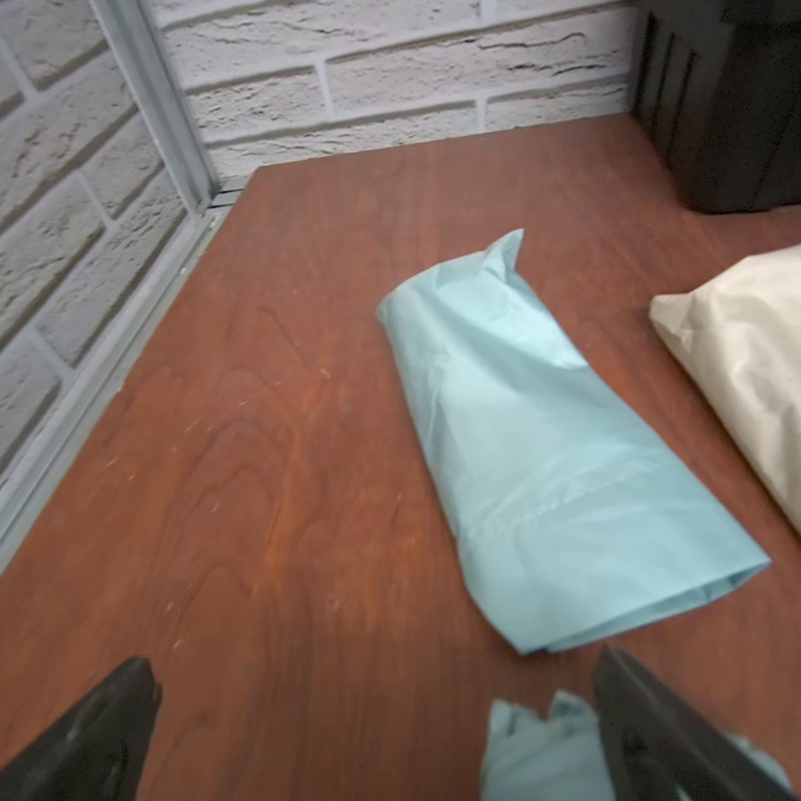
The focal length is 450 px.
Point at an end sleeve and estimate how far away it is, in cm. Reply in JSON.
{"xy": [545, 444], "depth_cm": 15.9}
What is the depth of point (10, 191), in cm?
30.5
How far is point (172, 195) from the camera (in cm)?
45.2
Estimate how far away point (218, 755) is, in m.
0.143
